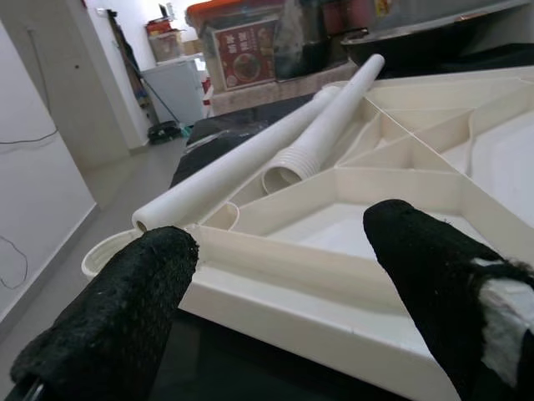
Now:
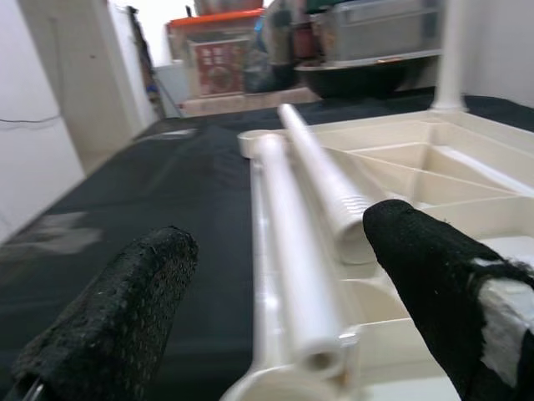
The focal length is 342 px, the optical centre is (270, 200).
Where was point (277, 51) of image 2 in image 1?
[308, 29]
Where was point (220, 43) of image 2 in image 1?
[245, 26]
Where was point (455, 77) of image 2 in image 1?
out of view
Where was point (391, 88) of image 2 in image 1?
[462, 50]
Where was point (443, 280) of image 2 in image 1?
on the gripper
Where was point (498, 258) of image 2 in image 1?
on the gripper
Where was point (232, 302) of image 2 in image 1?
out of view
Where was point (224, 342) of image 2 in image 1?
out of view
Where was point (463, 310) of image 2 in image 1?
on the gripper
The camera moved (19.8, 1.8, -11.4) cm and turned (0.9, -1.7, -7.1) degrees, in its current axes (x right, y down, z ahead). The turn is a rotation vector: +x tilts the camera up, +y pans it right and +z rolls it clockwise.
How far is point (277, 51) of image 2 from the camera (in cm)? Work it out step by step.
Match in image 1: (308, 29)
Lens distortion: small
Without the rotation = (308, 29) rotated by (-0.9, 1.7, 7.1) degrees = (338, 41)
Shift in x = 338 - 277 = 61 px
Pixels from centre = 338 - 270 = 68 px
Depth = (focal length · move right - pixels from centre · move ahead) / shift = (342 · 19.8 - 68 · (-11.4)) / 61 = (6771.6 - (-775.2)) / 61 = 7546.8 / 61 = 123.7 cm
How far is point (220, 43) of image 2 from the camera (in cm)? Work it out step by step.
Match in image 1: (245, 26)
Lens distortion: small
Without the rotation = (245, 26) rotated by (-0.9, 1.7, 7.1) degrees = (276, 32)
Shift in x = 276 - 220 = 56 px
Pixels from centre = 276 - 270 = 6 px
Depth = (focal length · move right - pixels from centre · move ahead) / shift = (342 · 19.8 - 6 · (-11.4)) / 56 = (6771.6 - (-68.4)) / 56 = 6840 / 56 = 122.1 cm
